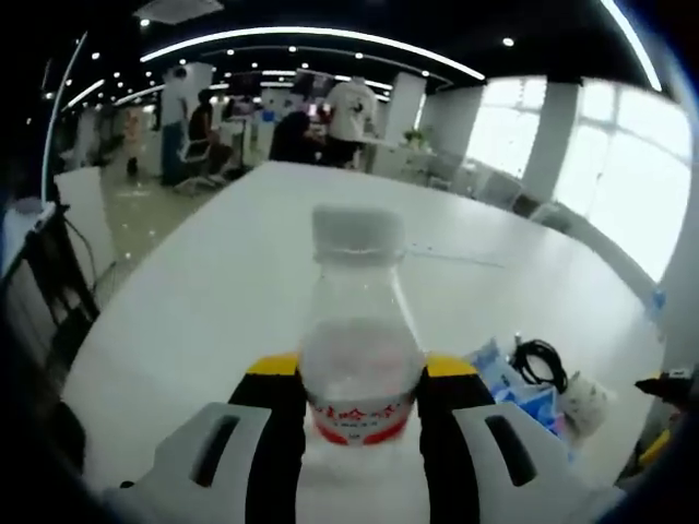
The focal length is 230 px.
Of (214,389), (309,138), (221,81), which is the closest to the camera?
(214,389)

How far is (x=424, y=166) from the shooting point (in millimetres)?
2912

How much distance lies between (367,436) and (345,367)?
1.62 inches

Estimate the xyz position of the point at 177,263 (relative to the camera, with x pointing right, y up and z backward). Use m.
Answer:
(-0.270, -0.011, -0.268)

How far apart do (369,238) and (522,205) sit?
2.834 metres

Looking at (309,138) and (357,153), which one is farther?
(357,153)

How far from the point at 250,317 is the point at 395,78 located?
6017 mm

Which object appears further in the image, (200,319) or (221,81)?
(221,81)

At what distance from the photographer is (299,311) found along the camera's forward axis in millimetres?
259

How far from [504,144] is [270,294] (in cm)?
397.2

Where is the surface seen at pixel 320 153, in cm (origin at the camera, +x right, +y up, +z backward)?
(-39.5, 106.9, -221.9)

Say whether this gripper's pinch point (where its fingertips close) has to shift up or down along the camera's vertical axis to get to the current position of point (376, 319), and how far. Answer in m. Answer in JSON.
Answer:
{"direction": "up", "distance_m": 0.028}

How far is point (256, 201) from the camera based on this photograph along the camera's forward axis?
50.3 centimetres

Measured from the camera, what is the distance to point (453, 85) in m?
4.112

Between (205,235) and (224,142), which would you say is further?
(224,142)

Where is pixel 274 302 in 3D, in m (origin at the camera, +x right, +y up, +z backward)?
(-0.100, -0.056, -0.260)

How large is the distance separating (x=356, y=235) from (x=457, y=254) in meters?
0.449

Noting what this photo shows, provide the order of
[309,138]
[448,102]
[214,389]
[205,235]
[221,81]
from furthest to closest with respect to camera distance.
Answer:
[448,102]
[221,81]
[309,138]
[205,235]
[214,389]

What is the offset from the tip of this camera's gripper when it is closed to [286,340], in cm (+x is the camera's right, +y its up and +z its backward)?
(-7.2, -3.6, -9.7)

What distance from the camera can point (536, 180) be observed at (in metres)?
2.215

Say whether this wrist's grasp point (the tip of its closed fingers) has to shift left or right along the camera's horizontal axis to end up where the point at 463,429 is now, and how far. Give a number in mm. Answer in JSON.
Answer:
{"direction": "right", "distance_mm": 33}

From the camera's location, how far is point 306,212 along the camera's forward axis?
1.621 ft

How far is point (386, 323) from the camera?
8.0cm

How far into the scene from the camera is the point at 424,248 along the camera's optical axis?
46.2 centimetres

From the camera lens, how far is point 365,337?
0.079 metres

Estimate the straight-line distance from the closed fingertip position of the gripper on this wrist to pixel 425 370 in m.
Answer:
0.049

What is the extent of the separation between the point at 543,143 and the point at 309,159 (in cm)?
294.5
